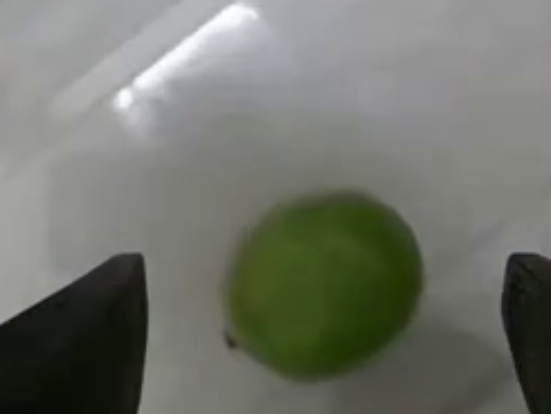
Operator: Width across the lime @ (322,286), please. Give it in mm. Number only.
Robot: 51
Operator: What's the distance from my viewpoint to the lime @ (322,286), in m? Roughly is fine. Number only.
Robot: 0.18
